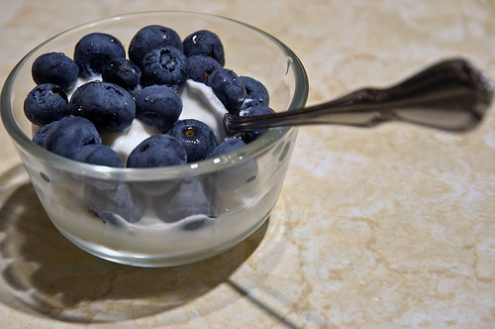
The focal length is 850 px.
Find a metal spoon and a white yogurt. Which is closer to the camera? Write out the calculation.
Metal spoon: pixel (400, 102), depth ≈ 23.9 cm
White yogurt: pixel (149, 223), depth ≈ 26.7 cm
Depths: 23.9 < 26.7
Closer: metal spoon
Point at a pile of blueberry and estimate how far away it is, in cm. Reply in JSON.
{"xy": [137, 96], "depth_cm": 29.8}
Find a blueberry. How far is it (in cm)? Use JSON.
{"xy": [157, 153], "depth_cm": 26.7}
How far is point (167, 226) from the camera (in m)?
0.268
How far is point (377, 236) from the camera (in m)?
0.313
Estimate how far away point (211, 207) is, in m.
0.271
